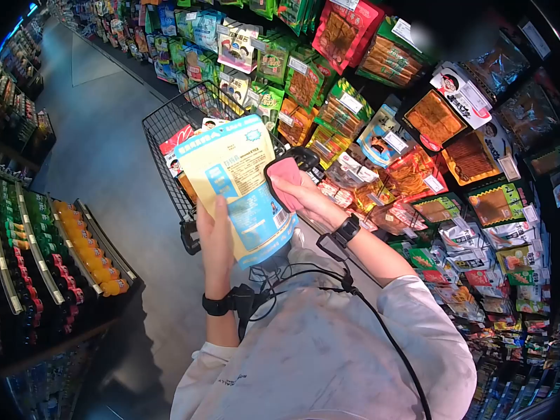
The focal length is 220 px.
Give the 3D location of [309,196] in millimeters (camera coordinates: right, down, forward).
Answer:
(56, -26, 414)

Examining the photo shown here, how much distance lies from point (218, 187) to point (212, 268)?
133mm

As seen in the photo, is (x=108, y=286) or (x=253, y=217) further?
(x=108, y=286)

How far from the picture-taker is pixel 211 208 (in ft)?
1.126

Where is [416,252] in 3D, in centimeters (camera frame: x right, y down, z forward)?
(81.3, 24.9, 108.2)

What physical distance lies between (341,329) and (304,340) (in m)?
0.063

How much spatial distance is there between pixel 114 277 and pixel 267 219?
1.370 metres

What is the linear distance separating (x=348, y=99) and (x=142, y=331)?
2.005m

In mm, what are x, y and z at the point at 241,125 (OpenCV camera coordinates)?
(-73, -158, 377)

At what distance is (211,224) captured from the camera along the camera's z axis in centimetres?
32.8

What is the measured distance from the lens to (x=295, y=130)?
3.350 feet

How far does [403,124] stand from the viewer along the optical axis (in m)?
0.546

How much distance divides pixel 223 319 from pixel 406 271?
37.3cm

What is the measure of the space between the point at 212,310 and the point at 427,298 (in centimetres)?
37.6

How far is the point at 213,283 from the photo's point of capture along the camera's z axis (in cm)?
32.6

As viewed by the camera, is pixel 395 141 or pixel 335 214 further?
pixel 395 141

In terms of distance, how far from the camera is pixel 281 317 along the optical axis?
425mm

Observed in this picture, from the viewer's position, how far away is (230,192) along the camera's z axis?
0.353 metres

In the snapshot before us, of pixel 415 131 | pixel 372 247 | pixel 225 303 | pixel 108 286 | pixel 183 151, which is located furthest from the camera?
pixel 108 286

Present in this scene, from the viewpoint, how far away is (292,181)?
419 mm

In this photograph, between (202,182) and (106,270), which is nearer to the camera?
(202,182)

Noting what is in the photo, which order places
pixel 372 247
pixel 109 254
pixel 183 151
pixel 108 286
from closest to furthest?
pixel 183 151, pixel 372 247, pixel 108 286, pixel 109 254

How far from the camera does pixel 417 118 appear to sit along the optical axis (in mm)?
483
